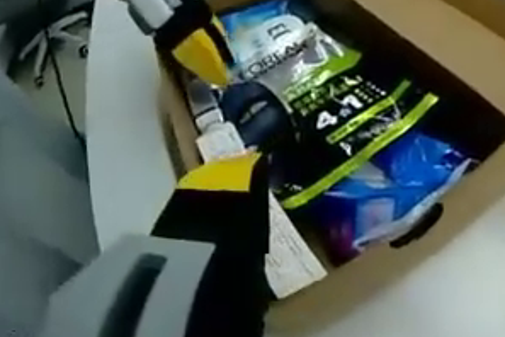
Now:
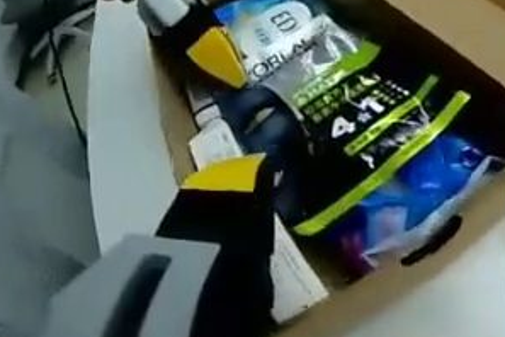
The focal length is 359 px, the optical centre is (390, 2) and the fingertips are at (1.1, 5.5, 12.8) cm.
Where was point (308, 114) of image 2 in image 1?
[297, 108]
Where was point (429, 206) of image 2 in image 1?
[413, 199]
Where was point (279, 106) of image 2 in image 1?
[271, 100]
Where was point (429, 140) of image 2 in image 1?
[400, 133]
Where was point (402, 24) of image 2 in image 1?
[389, 37]
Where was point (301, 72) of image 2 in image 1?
[292, 71]
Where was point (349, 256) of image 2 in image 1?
[338, 245]
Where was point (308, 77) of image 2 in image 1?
[298, 76]
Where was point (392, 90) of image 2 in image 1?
[371, 90]
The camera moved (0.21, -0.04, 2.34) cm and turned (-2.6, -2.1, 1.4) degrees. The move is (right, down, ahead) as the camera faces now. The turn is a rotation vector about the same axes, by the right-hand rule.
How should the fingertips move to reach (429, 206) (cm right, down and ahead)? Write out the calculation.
Same point in image 1: (413, 199)
Lens distortion: significant, but it mostly cancels in the depth
With the camera's turn undone = (413, 199) rotated by (2.6, 2.1, -1.4) degrees = (430, 178)
Disparity in y = 178 − 206 = -28 px
Pixels from centre = 178 − 2 = 176 px
Depth = (focal length × move down − pixels from centre × move ahead) / disparity = (359 × (-0.04) − 176 × 2.34) / (-28) = (-14.36 − 411.84) / (-28) = -426.2 / (-28) = 15.2 cm
Right of the camera ≈ 1.9 cm
Down from the camera ≈ 9.8 cm
Offset = (right, down, depth) − fingertips = (1.9, 9.8, 15.2) − (1.1, 5.5, 12.8) = (0.8, 4.3, 2.4) cm
Between the fingers? no
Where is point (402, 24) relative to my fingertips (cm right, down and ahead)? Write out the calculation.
Same point in image 1: (389, 37)
Lens distortion: small
With the camera's turn undone = (389, 37) rotated by (2.6, 2.1, -1.4) degrees = (403, 20)
Disparity in y = 20 − 24 = -4 px, too small to triangulate
Estimated depth ≈ 22.3 cm
Right of the camera = (x − centre x) × depth / focal length = (402 − 390) × 22.3 / 359 = 0.7 cm
Down from the camera = (y − centre y) × depth / focal length = (24 − 2) × 22.3 / 359 = 1.4 cm
Offset = (right, down, depth) − fingertips = (0.7, 1.4, 22.3) − (1.1, 5.5, 12.8) = (-0.4, -4.1, 9.5) cm
Between the fingers? no
